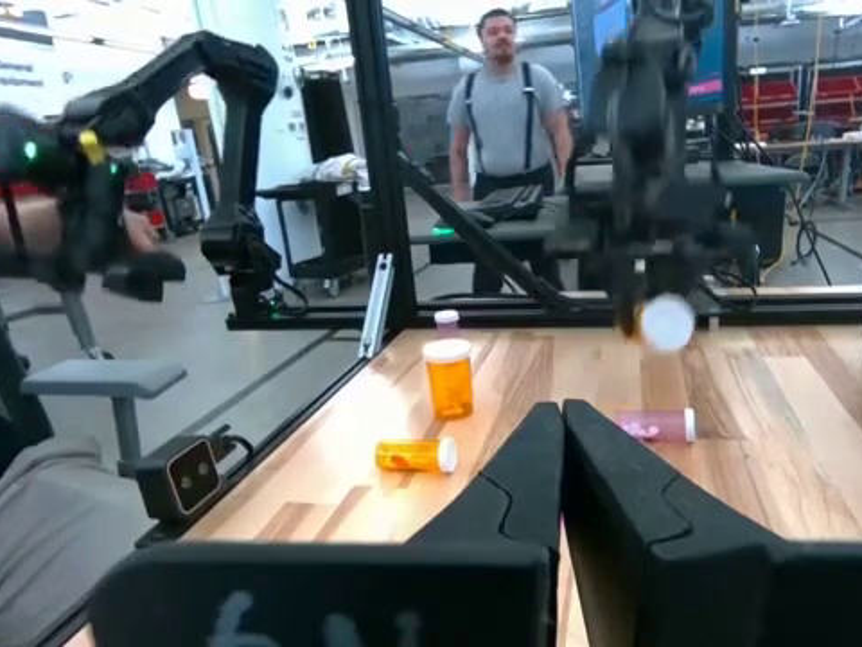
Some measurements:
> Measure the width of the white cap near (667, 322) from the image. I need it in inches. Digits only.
1.8
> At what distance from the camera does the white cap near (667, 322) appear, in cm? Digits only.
50.1
